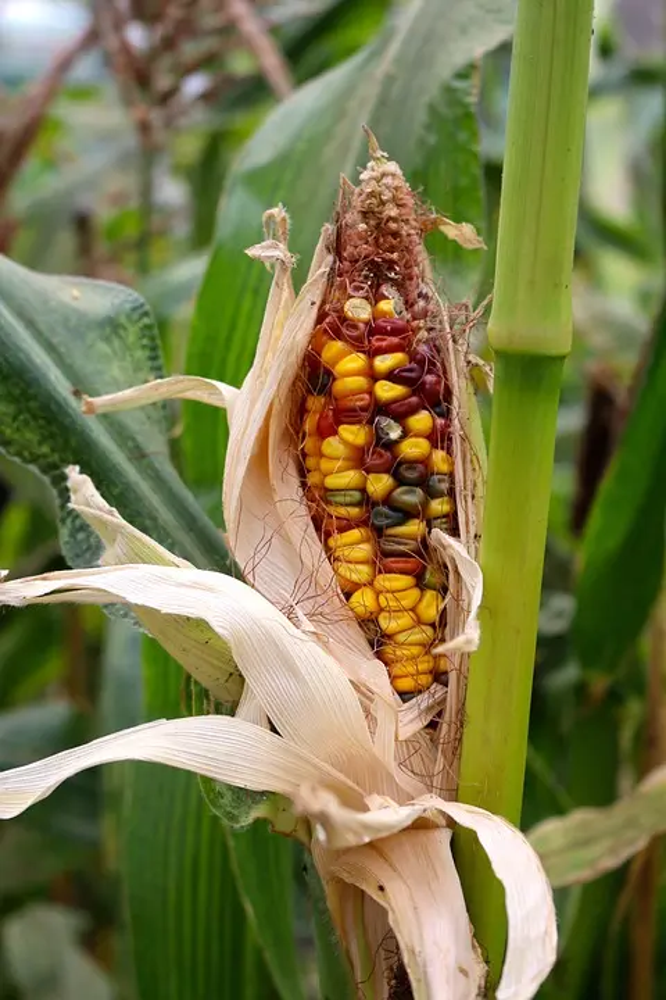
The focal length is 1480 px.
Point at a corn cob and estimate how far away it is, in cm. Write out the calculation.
Position in the image: (383, 425)
Edges: (375, 150), (404, 700)
Span in pixels = sqrt((404 - 375)**2 + (700 - 150)**2) = 551 px
True span ~ 14.5 cm
Distance = focal length * true span / span in pixels = 1480 * 14.5 / 551 = 38.9 cm
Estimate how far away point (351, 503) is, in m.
0.391
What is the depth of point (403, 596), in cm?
38.9
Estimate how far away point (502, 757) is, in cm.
37.0
